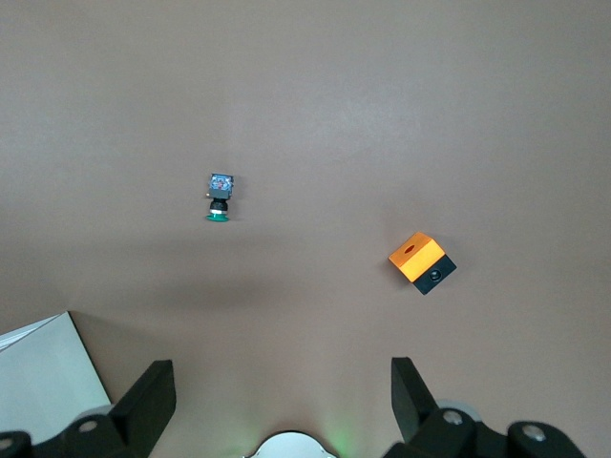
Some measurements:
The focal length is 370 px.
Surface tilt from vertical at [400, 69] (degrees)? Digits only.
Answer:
90
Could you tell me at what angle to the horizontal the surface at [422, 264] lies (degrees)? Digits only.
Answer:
3
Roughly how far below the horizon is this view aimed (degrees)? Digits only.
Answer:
80
